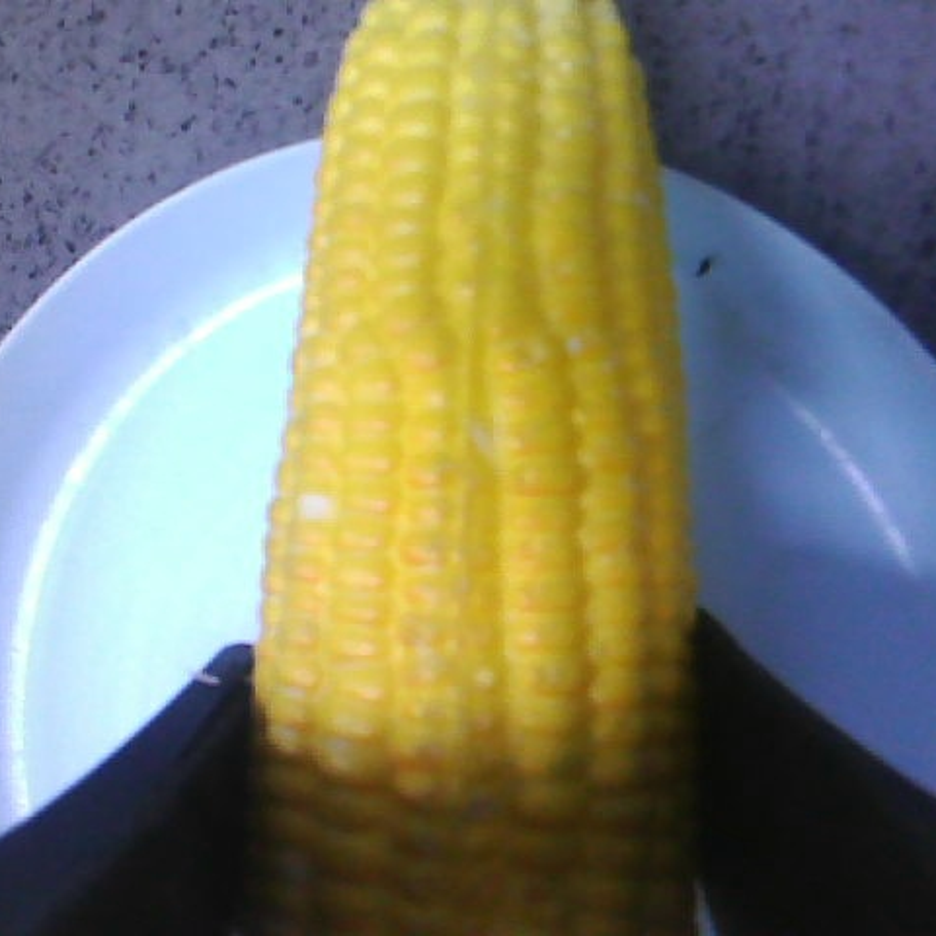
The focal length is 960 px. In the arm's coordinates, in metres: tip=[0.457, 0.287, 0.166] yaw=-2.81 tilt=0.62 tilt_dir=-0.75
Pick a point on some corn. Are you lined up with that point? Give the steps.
Corn: pixel (472, 687)
Spot straight below the gripper: (480, 708)
Error right in the picture: about 0.007 m
Error up in the picture: about 0.004 m
Picture right, in the arm's axes = (cos(yaw), sin(yaw)) = (cos(-2.81), sin(-2.81)) = (-0.946, -0.326)
Picture up, in the arm's axes = (-sin(yaw), cos(yaw)) = (0.326, -0.946)
Move = error right * picture right + error up * picture up = 0.007 * (-0.946, -0.326) + 0.004 * (0.326, -0.946) = (-0.005, -0.006) m
Goal = tip + move = (0.457, 0.287) + (-0.005, -0.006) = (0.452, 0.281) m
Distance to move = sqrt((-0.005)^2 + (-0.006)^2) = 0.008 m
Lined up (within 0.02 m)? 0.008 < 0.02, so yes
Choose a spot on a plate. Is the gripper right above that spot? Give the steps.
Plate: pixel (78, 566)
Spot straight below the gripper: (480, 708)
Error right in the picture: about -0.085 m
Error up in the picture: about 0.022 m
Picture right, in the arm's axes = (cos(yaw), sin(yaw)) = (cos(-2.81), sin(-2.81)) = (-0.946, -0.326)
Picture up, in the arm's axes = (-sin(yaw), cos(yaw)) = (0.326, -0.946)
Move = error right * picture right + error up * picture up = -0.085 * (-0.946, -0.326) + 0.022 * (0.326, -0.946) = (0.088, 0.007) m
Goal = tip + move = (0.457, 0.287) + (0.088, 0.007) = (0.545, 0.294) m
Distance to move = sqrt(0.088^2 + 0.007^2) = 0.088 m
Lined up (within 0.02 m)? 0.088 >= 0.02, so no
